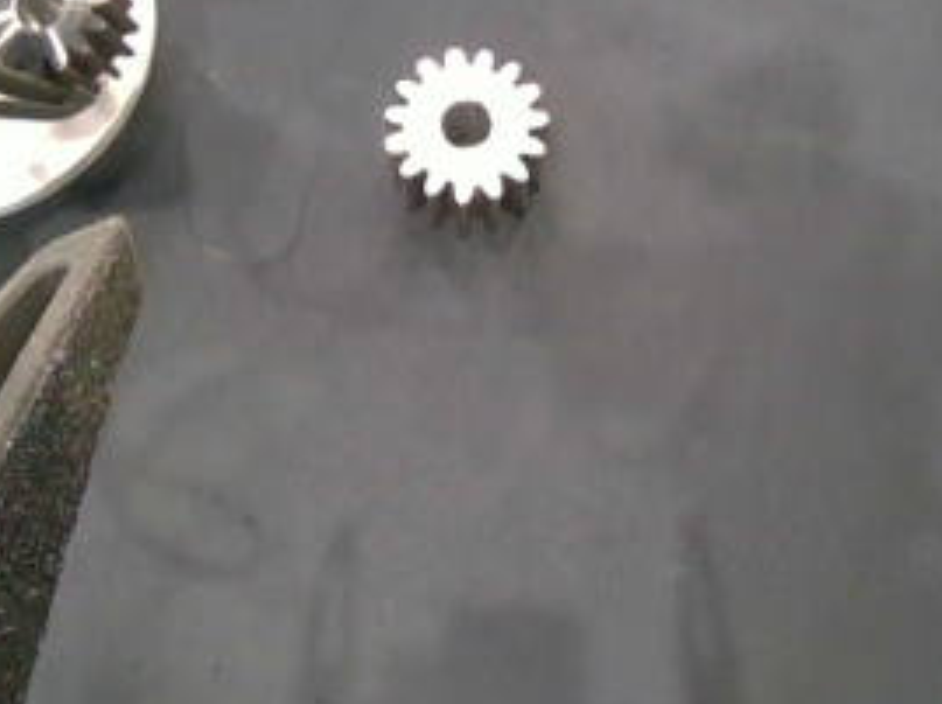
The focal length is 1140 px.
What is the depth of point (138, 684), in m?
0.341
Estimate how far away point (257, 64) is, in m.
0.386
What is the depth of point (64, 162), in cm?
37.0
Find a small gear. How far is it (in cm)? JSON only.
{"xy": [467, 148], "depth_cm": 34.4}
